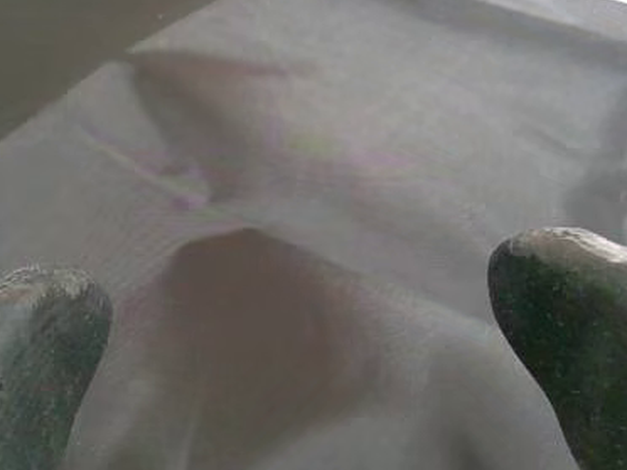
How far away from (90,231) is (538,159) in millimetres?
188

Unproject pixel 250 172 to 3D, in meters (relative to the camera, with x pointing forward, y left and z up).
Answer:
(0.255, 0.024, 0.024)

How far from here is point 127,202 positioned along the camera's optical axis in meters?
0.230

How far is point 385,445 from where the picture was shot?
181 mm

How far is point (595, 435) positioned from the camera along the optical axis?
0.083 metres

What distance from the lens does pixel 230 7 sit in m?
0.349

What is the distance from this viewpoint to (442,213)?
10.16 inches

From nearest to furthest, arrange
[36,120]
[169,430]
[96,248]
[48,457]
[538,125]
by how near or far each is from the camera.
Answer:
[48,457]
[169,430]
[96,248]
[36,120]
[538,125]

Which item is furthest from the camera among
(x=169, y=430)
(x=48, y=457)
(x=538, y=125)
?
(x=538, y=125)

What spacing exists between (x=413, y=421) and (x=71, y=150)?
0.153 metres

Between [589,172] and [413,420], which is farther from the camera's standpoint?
[589,172]

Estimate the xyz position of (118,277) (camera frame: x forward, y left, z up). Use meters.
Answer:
(0.205, 0.060, -0.013)

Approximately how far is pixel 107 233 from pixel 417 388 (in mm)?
108

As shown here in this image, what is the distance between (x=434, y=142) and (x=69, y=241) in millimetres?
156

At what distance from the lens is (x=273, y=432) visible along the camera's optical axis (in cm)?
17.7

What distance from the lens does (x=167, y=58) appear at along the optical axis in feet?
0.999

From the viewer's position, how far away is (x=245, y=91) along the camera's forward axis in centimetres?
29.4

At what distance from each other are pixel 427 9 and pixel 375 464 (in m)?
0.283

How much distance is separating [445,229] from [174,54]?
149mm

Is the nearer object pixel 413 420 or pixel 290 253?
pixel 413 420

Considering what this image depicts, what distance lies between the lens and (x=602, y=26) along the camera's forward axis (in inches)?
15.79

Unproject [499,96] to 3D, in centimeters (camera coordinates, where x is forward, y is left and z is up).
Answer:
(33.0, -8.6, 6.5)
